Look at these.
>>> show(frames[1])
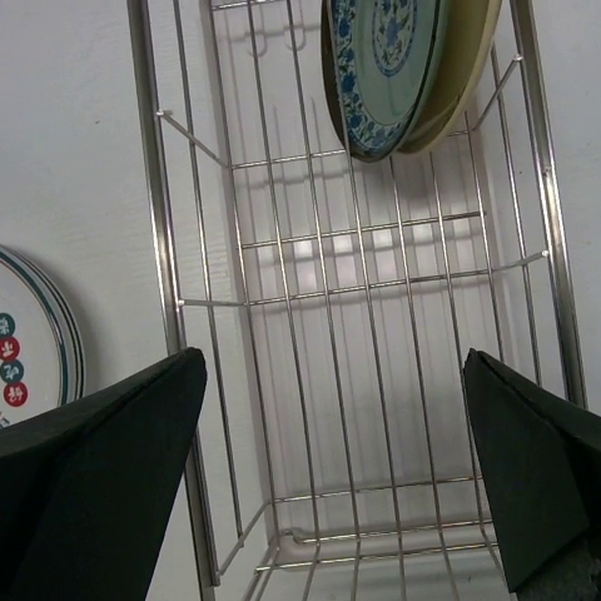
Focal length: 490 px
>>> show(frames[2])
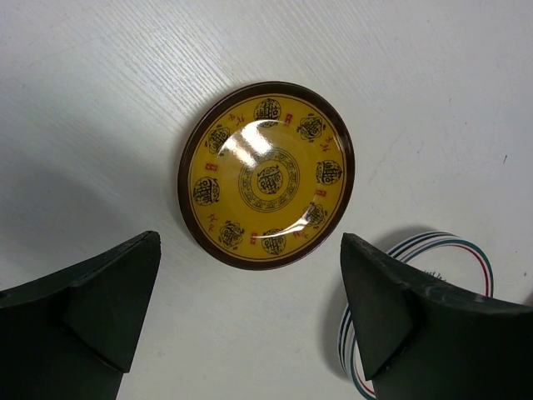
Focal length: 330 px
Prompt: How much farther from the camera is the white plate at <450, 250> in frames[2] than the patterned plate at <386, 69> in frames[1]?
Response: 0.062 meters

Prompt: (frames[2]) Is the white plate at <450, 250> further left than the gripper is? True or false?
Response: False

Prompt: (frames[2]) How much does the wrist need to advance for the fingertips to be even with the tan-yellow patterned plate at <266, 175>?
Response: About 0.105 meters

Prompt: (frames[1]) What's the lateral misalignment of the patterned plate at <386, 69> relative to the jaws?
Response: 0.023 meters to the right

